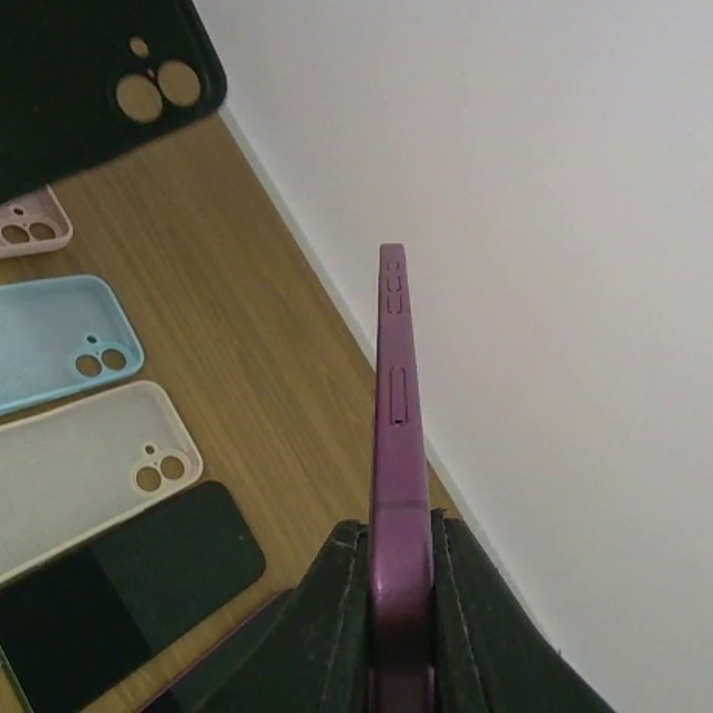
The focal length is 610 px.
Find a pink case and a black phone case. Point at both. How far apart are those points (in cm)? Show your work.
Pink case: pixel (28, 225), depth ≈ 39.7 cm
Black phone case: pixel (87, 619), depth ≈ 31.2 cm
Offset across the image ≈ 23.6 cm
Depth offset = 39.7 - 31.2 = 8.5 cm
Total distance = √(offset across the image² + depth offset²) = √(23.6² + 8.5²) = 25.1 cm
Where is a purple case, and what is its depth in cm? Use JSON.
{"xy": [400, 554], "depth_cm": 7.8}
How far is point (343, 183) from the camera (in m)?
0.57
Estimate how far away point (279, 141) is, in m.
0.60
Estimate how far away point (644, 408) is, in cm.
47.3
